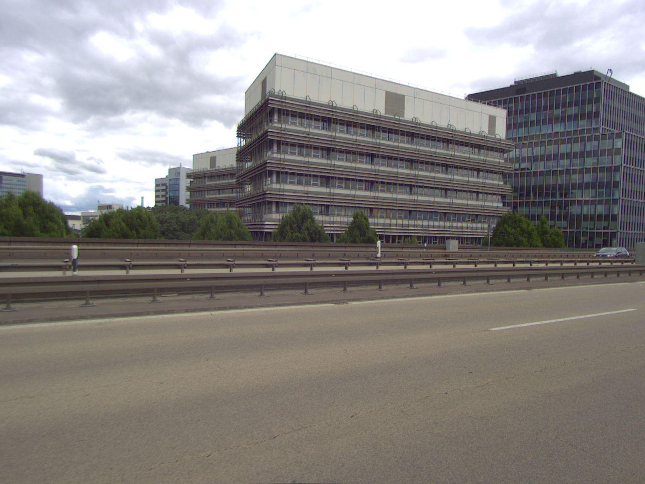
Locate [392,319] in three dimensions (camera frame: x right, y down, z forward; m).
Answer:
(1.35, 1.45, 7.81)

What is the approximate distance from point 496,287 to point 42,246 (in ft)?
67.6

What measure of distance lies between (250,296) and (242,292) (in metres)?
0.55

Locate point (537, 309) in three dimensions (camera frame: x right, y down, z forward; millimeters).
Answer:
(4948, 1510, 9411)

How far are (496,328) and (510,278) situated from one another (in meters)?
10.3

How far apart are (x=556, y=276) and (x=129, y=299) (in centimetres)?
1704

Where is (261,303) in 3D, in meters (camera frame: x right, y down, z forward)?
(-1.42, 1.37, 9.10)

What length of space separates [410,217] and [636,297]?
5965 cm

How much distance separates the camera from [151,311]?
25.8 ft

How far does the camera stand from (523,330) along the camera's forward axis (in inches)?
283

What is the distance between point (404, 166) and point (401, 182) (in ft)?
8.70

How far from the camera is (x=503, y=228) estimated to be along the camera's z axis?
56.8m

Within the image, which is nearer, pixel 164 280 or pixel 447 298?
pixel 164 280

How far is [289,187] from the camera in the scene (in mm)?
57967

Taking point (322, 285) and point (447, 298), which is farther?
point (322, 285)

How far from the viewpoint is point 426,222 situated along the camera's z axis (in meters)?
71.5

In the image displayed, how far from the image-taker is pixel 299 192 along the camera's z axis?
197ft

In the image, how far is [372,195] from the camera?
65.4 metres

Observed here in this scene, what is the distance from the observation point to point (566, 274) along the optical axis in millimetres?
18916

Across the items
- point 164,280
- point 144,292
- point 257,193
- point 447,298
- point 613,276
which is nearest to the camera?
point 164,280

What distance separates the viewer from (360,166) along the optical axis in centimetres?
6420

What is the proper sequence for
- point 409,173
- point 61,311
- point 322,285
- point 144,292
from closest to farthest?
point 61,311, point 144,292, point 322,285, point 409,173
